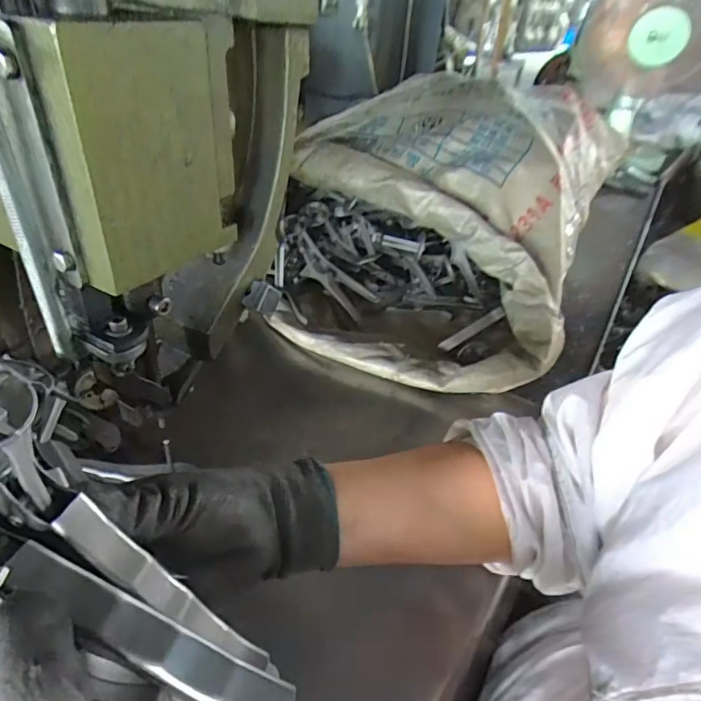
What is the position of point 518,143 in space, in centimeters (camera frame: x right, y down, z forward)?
(19.5, -24.0, 58.8)

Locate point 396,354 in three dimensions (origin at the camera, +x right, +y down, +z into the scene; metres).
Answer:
(0.055, 0.005, 0.604)

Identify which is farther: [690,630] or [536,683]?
[536,683]

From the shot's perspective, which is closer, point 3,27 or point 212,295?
point 3,27

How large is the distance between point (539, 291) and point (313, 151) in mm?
291

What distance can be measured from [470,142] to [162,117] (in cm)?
44.1

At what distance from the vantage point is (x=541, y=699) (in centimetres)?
30.6

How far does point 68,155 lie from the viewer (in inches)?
8.81

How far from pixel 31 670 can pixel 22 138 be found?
0.209m

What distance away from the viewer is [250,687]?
0.557ft

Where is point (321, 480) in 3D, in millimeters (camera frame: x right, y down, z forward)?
(-17, 77, 300)

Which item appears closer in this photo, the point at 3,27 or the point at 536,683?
the point at 3,27

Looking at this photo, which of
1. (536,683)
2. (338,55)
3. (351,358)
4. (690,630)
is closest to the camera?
(690,630)

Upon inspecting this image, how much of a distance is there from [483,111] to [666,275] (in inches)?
22.48

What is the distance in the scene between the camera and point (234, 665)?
174 millimetres

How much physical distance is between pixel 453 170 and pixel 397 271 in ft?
0.585

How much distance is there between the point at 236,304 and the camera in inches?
13.98

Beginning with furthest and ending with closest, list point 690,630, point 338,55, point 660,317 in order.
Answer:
point 338,55 → point 660,317 → point 690,630

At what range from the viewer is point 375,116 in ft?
2.170

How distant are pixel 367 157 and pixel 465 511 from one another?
40.3cm

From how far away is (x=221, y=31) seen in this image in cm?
26.3

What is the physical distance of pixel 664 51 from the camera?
1.129m

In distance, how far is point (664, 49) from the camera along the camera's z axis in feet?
3.690
